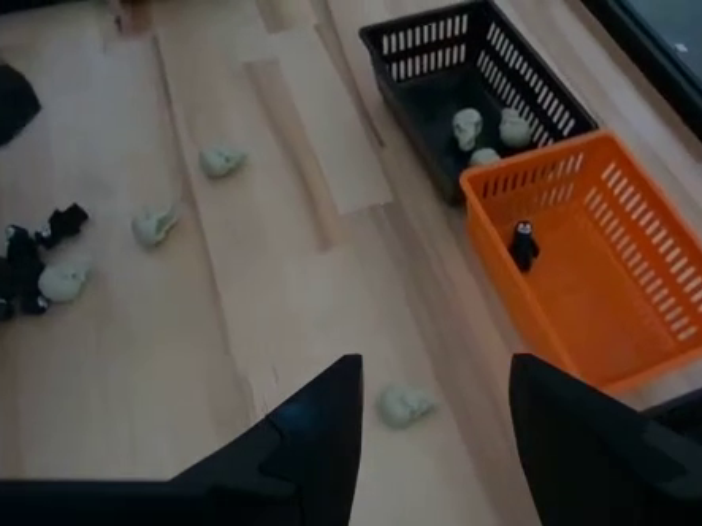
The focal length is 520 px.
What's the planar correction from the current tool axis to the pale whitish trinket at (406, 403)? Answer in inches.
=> right by 0.1; down by 4.3
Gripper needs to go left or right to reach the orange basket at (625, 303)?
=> right
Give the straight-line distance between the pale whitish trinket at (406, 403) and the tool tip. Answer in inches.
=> 7.5
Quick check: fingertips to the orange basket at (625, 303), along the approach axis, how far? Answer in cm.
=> 21.8
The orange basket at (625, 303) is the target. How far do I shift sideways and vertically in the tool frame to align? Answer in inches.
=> right by 5.8; down by 2.8
